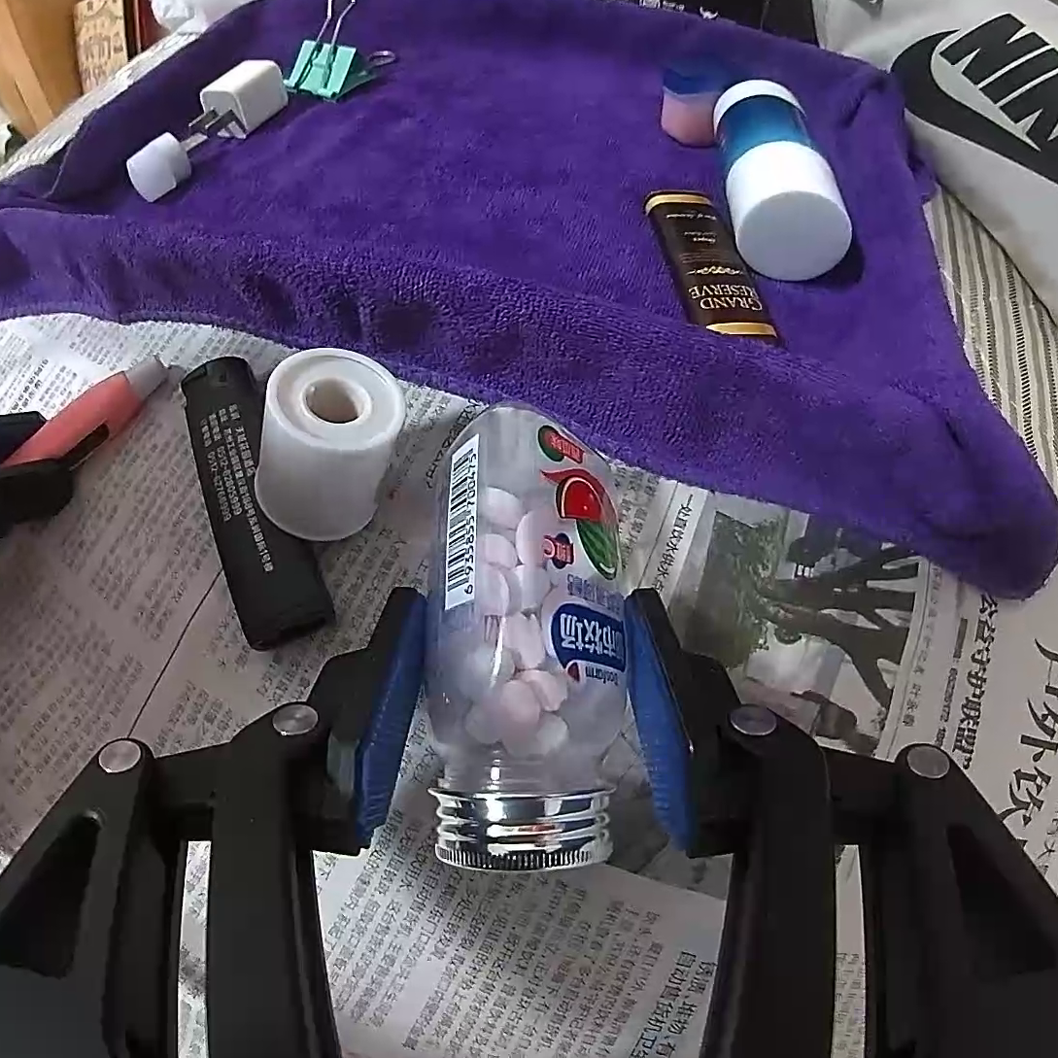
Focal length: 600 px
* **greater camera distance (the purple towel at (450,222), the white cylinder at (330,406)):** purple towel
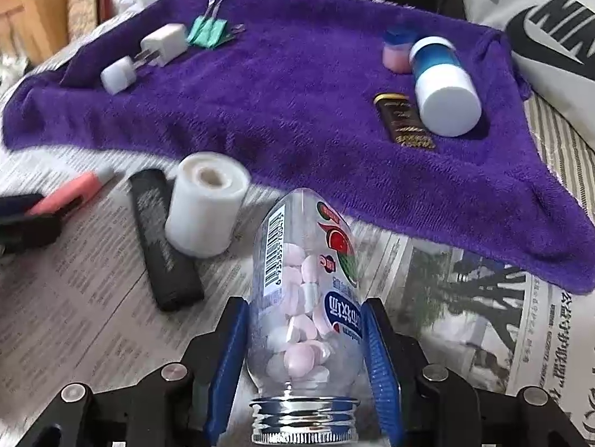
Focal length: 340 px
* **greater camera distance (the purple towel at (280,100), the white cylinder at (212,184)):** purple towel
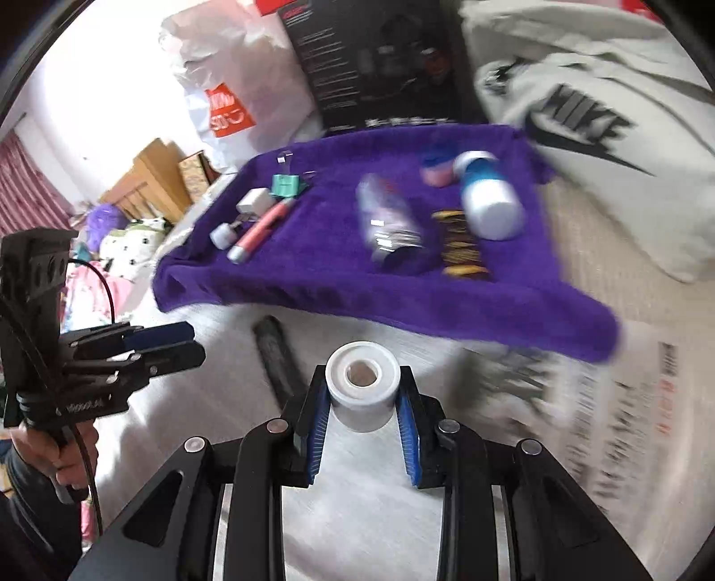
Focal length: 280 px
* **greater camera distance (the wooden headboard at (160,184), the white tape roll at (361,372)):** wooden headboard
